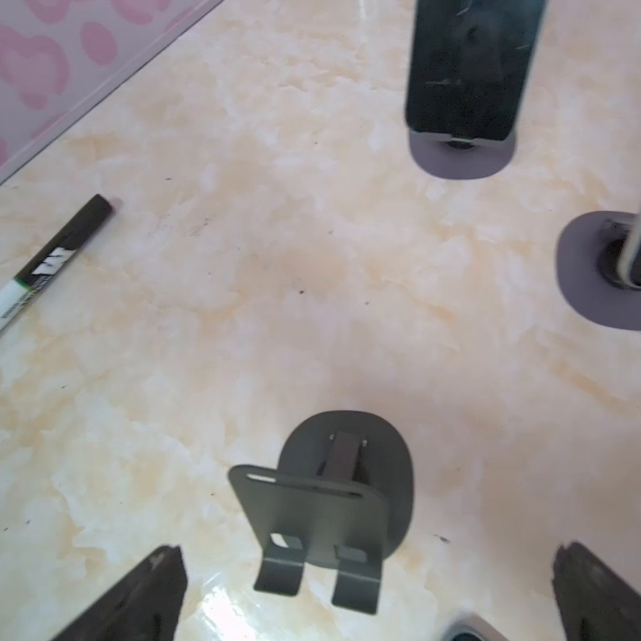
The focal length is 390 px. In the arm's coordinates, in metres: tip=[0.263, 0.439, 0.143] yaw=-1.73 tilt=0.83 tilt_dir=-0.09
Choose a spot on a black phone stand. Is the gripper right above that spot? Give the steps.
Black phone stand: pixel (328, 507)
Going straight down, the gripper lands at: (379, 544)
Error right in the image ≈ -0.017 m
Error up in the image ≈ 0.013 m
Image right, in the arm's axes = (cos(yaw), sin(yaw)) = (cos(-1.73), sin(-1.73)) = (-0.159, -0.987)
Image up, in the arm's axes = (-sin(yaw), cos(yaw)) = (0.987, -0.159)
Move = error right · image right + error up · image up = -0.017 · (-0.159, -0.987) + 0.013 · (0.987, -0.159) = (0.016, 0.015) m
New position = tip + move = (0.263, 0.439) + (0.016, 0.015) = (0.279, 0.454) m
Distance to move = √(0.016² + 0.015²) = 0.022 m
Lined up (within 0.02 m)? 0.022 ≥ 0.02, so no
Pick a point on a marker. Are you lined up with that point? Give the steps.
Marker: pixel (2, 308)
Going straight down, the gripper lands at: (379, 544)
Error right in the image ≈ -0.264 m
Error up in the image ≈ 0.132 m
Image right, in the arm's axes = (cos(yaw), sin(yaw)) = (cos(-1.73), sin(-1.73)) = (-0.159, -0.987)
Image up, in the arm's axes = (-sin(yaw), cos(yaw)) = (0.987, -0.159)
Move = error right · image right + error up · image up = -0.264 · (-0.159, -0.987) + 0.132 · (0.987, -0.159) = (0.172, 0.240) m
New position = tip + move = (0.263, 0.439) + (0.172, 0.240) = (0.435, 0.679) m
Distance to move = √(0.172² + 0.240²) = 0.295 m
Lined up (within 0.02 m)? 0.295 ≥ 0.02, so no
